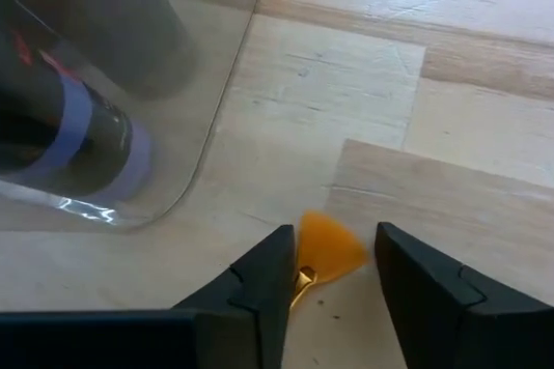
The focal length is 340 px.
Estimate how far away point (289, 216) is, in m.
0.109
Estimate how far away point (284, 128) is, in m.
0.115
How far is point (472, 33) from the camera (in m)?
0.117
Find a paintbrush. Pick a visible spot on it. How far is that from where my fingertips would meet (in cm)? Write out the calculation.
Where the fingertips would meet: at (343, 240), depth ≈ 10.9 cm
Paintbrush: at (330, 249), depth ≈ 10.5 cm
Ahead = object depth - fingertip depth = 10.5 - 10.9 = -0.4 cm
Right of the fingertips ≈ -0.5 cm
Down from the fingertips ≈ 0.2 cm
Distance = √(ahead² + right² + down²) = √((-0.4)² + (-0.5)² + 0.2²) = 0.7 cm
